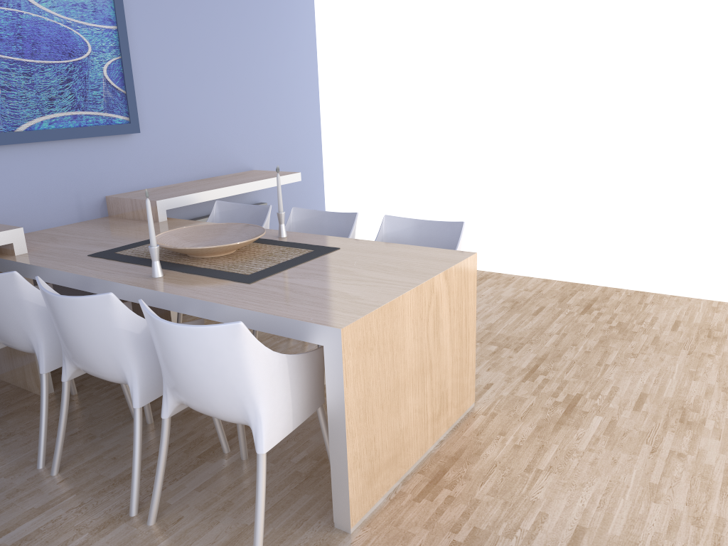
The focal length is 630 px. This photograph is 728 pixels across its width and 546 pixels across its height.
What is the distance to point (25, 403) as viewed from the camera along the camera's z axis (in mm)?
3047

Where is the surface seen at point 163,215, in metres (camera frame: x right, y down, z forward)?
(-1.14, -0.33, 3.59)

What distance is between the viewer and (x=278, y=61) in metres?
4.90

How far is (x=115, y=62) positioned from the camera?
3651 mm

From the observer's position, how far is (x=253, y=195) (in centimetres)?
485

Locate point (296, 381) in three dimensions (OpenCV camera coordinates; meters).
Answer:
(-0.21, 0.34, 1.97)

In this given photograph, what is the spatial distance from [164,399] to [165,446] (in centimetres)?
17

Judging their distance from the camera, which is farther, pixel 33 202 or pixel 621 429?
pixel 33 202

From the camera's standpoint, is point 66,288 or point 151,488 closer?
point 151,488

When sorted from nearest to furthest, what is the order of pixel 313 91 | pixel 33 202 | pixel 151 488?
pixel 151 488 → pixel 33 202 → pixel 313 91

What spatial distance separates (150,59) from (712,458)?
368 centimetres

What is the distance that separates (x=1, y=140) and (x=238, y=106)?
5.86 feet

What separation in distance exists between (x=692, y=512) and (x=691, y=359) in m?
1.34

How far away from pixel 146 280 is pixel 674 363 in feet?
8.47

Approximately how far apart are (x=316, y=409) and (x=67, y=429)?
136 centimetres

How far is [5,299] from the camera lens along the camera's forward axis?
2409mm

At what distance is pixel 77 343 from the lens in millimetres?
2185

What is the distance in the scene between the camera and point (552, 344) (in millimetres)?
3506

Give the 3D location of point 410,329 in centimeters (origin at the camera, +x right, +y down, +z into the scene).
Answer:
(17, 20, 224)

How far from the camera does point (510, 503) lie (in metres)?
2.18

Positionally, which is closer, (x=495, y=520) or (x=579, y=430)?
(x=495, y=520)

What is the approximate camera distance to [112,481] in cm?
240

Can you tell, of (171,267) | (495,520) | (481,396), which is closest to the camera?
(495,520)
